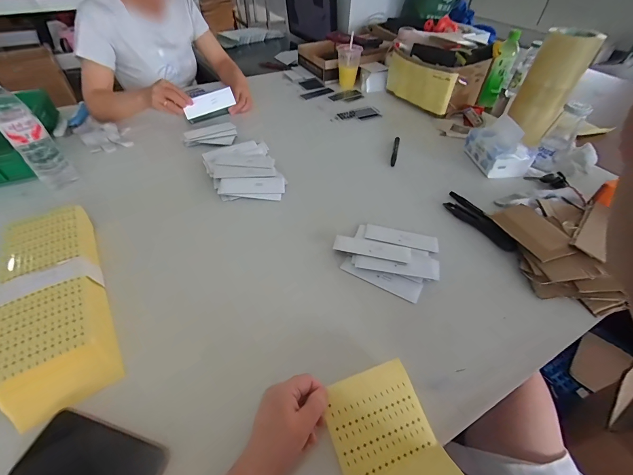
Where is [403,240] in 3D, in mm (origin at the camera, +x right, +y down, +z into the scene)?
(166, 6, 564)

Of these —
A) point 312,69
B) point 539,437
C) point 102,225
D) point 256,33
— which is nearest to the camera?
point 539,437

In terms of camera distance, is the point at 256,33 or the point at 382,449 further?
the point at 256,33

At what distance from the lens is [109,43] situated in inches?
31.89

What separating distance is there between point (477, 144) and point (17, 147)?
0.992 m

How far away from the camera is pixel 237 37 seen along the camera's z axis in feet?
4.948

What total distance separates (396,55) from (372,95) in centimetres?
13.2

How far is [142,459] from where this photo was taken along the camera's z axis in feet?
1.069

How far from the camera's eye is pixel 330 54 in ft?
3.487

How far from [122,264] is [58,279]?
213 millimetres

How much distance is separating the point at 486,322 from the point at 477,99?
0.776 meters

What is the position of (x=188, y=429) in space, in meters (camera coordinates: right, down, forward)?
(-0.157, 0.235, 0.362)

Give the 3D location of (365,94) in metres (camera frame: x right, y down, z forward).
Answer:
(0.170, -0.496, 1.024)

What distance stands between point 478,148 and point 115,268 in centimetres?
88.5

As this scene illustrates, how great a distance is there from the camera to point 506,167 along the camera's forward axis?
0.693 meters

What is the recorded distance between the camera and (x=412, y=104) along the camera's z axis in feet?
3.181

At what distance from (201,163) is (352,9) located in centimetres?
111.0

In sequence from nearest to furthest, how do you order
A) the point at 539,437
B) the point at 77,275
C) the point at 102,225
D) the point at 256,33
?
the point at 539,437 → the point at 77,275 → the point at 102,225 → the point at 256,33

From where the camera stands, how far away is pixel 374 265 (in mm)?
509

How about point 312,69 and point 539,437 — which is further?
point 312,69

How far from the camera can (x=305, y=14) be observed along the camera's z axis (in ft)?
4.720

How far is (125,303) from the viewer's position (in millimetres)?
631

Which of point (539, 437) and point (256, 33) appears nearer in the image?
point (539, 437)
